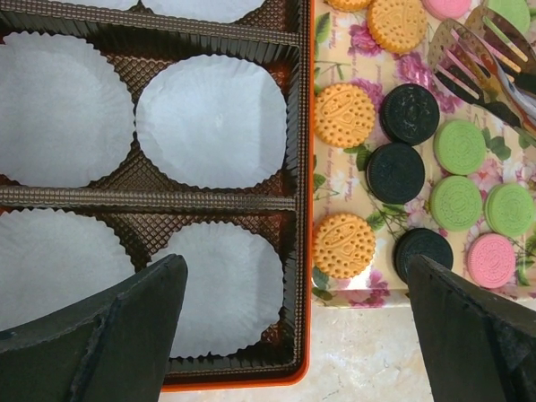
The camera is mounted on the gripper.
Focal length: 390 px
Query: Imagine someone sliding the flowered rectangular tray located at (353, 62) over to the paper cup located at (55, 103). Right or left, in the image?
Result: Left.
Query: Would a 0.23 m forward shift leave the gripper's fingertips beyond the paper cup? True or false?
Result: True.
